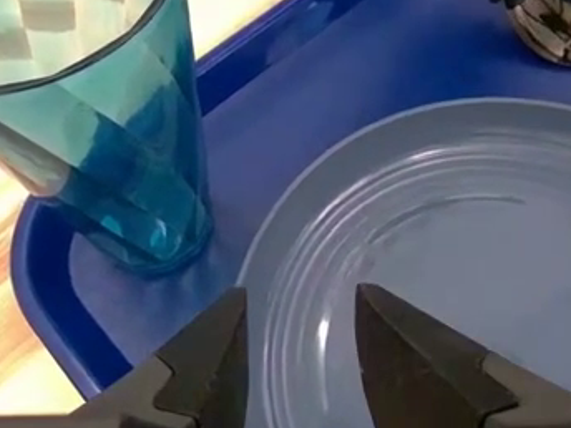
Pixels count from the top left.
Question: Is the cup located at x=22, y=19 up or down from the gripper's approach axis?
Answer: Up.

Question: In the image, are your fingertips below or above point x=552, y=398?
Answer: Above.

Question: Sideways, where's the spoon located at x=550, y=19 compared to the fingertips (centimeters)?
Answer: 16.5 cm to the right.

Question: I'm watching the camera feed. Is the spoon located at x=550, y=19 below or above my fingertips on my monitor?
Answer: Above.

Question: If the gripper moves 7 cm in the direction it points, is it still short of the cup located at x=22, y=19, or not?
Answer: Yes.

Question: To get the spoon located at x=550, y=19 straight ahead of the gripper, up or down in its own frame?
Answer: Up.

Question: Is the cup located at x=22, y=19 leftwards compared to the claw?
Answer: Yes.

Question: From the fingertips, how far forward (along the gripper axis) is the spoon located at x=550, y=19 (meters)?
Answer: ~0.238 m.

